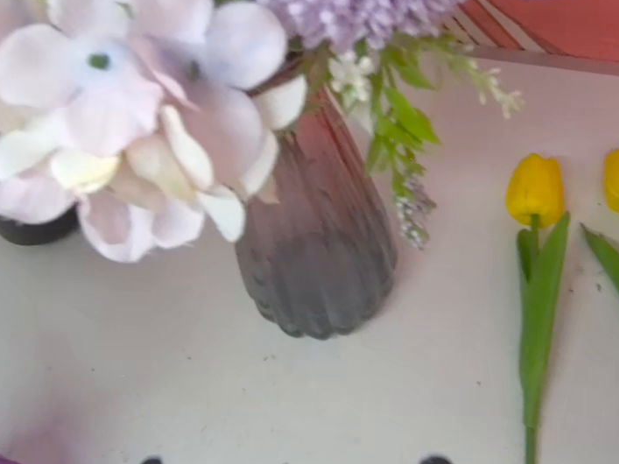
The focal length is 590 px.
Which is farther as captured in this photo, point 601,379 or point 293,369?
point 293,369

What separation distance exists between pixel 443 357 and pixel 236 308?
0.144 m

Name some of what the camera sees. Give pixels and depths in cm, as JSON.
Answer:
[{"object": "grey-purple ribbed vase", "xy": [316, 259], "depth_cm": 34.6}]

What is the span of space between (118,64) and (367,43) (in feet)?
0.200

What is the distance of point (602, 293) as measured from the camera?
0.382 metres

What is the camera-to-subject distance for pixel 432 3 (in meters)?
0.140

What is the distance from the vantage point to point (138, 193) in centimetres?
13.0

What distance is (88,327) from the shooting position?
44.1cm

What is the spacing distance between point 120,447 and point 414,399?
0.187 meters

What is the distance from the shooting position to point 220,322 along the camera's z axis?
1.387 ft

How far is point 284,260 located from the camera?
0.344 metres

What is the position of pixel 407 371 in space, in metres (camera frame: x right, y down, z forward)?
(0.060, 0.078, 0.379)

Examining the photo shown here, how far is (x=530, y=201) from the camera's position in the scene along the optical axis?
1.319 ft

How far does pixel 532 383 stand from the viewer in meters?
0.351

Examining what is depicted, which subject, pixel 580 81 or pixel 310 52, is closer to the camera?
pixel 310 52

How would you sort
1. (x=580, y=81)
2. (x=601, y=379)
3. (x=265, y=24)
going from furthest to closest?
1. (x=580, y=81)
2. (x=601, y=379)
3. (x=265, y=24)

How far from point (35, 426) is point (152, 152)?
34.8 centimetres

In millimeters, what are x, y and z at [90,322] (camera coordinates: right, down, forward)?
(-164, 61, 444)
